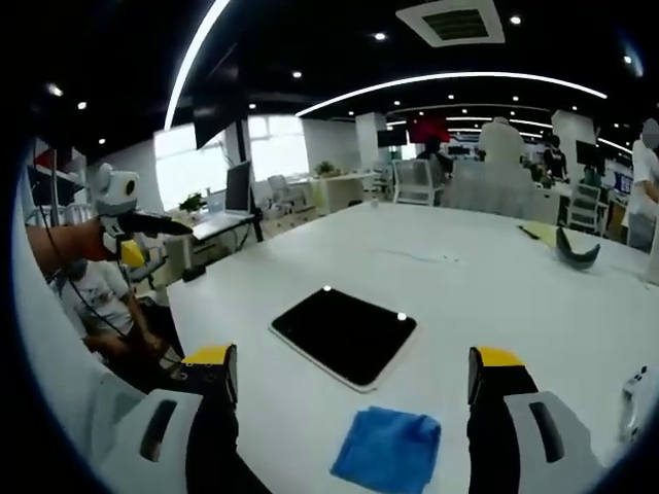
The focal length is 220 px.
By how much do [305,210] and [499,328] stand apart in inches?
190.43

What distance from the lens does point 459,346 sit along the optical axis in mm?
279

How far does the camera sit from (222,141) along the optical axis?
12.492ft

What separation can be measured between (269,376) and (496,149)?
237.8 centimetres

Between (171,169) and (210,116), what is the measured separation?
3.77 m

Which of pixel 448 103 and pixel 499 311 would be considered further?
pixel 448 103

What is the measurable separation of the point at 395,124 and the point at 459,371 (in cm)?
733.4

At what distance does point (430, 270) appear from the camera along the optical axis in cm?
50.2

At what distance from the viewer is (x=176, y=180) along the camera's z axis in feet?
10.71

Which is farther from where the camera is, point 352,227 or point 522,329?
point 352,227

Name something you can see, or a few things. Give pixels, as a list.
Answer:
- mirror (344, 333)
- cloth (389, 450)

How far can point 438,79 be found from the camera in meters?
3.25

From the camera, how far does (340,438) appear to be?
181 millimetres

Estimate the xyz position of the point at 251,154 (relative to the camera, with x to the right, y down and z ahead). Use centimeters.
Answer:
(-218.1, -234.6, 452.4)

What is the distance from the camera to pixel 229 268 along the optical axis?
0.67 meters

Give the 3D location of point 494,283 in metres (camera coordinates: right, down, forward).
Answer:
(0.344, 0.070, 0.401)

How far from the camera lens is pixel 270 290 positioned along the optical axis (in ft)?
1.67

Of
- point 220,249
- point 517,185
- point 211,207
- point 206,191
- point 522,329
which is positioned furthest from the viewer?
point 206,191
